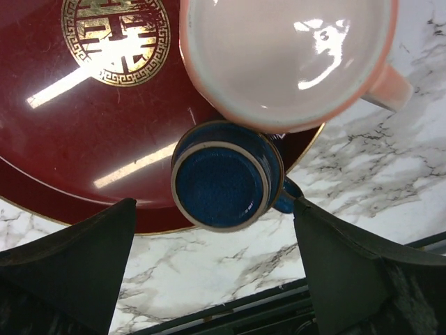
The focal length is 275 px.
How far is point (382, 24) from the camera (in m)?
0.096
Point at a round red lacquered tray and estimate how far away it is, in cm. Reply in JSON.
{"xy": [84, 139], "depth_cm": 21.1}
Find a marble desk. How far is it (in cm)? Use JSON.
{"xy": [390, 161], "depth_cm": 23.4}
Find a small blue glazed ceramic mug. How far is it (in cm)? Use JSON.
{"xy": [227, 185], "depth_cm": 13.6}
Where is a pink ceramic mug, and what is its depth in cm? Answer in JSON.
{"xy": [285, 62], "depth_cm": 10.1}
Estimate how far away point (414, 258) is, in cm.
6.6
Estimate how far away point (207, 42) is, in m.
0.101
